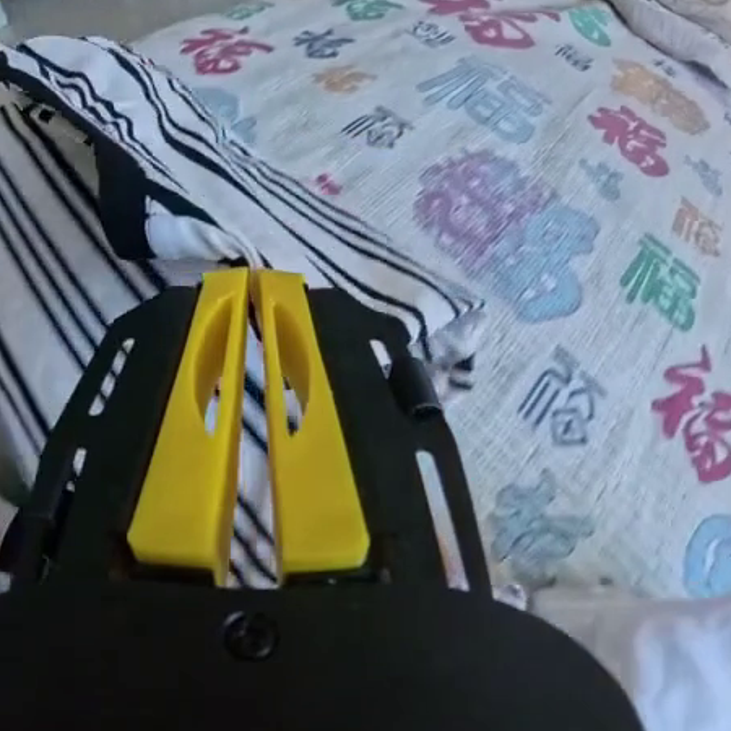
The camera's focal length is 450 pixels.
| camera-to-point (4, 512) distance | 42.0 cm |
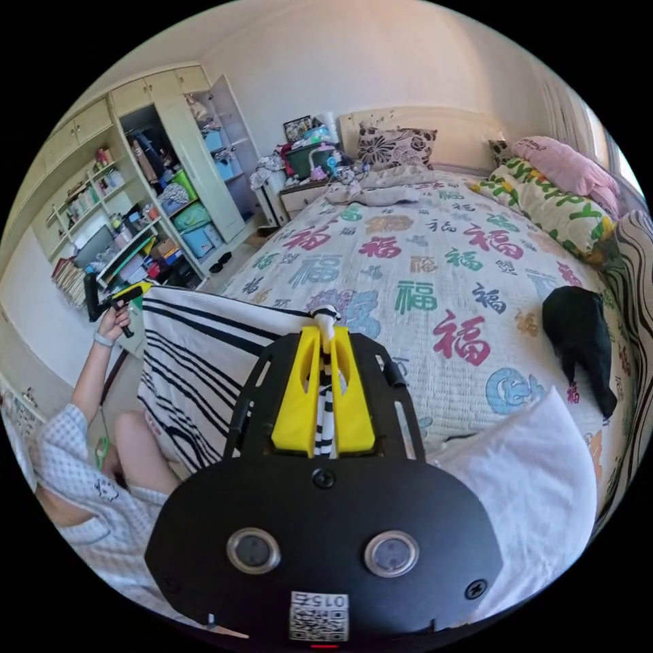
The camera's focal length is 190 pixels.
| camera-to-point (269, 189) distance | 153.8 cm |
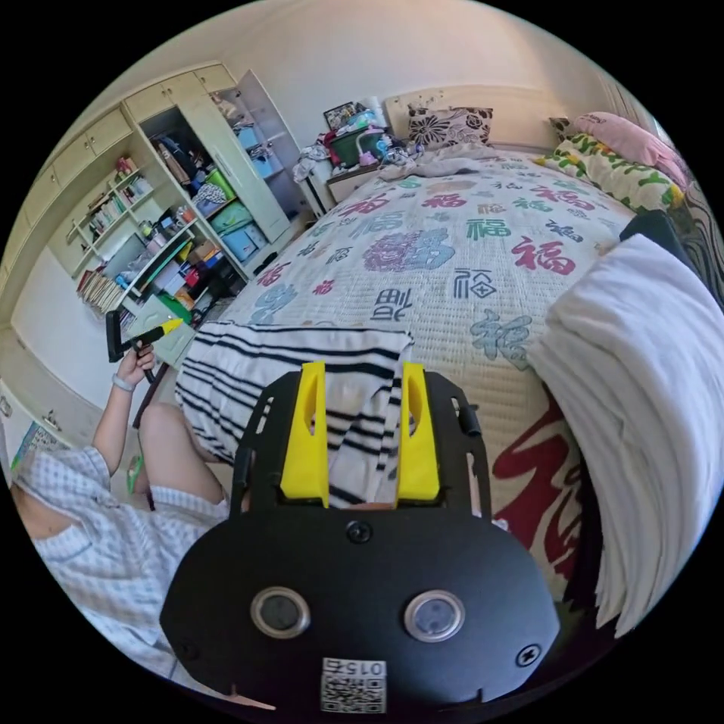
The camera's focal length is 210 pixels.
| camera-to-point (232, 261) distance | 172.6 cm |
